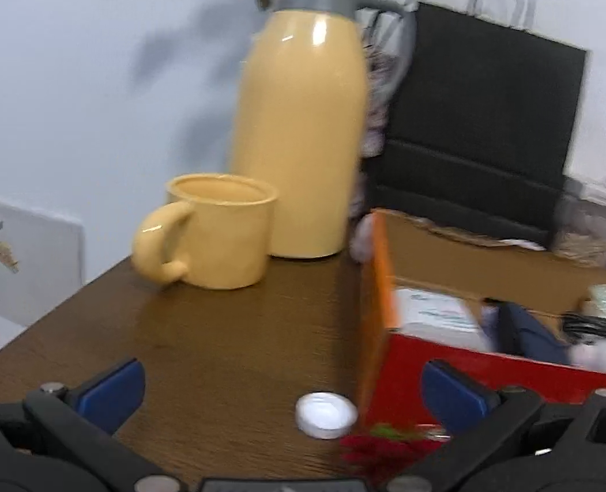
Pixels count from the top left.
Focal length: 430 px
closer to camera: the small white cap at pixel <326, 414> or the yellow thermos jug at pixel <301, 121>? small white cap
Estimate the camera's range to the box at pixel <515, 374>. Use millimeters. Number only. 190
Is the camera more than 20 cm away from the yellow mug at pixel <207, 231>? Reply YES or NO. YES
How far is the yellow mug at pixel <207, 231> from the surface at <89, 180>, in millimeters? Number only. 582
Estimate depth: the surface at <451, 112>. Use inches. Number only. 21
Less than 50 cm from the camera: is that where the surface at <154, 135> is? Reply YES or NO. NO
